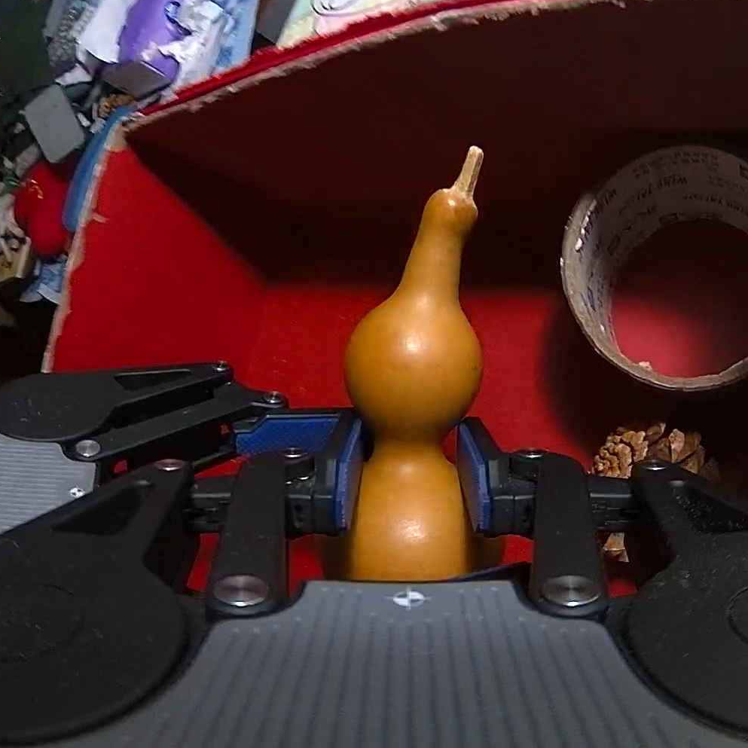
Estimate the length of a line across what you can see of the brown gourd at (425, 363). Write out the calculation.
Physical size ≈ 3.4 cm
Endpoints: (344, 363), (482, 364)
Apparent size = √((482 - 344)² + (364 - 363)²) = 138 px
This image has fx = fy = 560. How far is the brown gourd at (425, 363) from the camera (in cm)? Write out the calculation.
Depth = focal length × physical size / apparent size = 560 × 3.4 / 138 = 13.8 cm
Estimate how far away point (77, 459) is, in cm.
12.4
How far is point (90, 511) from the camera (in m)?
0.070
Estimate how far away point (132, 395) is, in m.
0.159
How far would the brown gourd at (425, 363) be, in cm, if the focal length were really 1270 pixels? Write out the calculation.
Depth = focal length × physical size / apparent size = 1270 × 3.4 / 138 = 31.3 cm
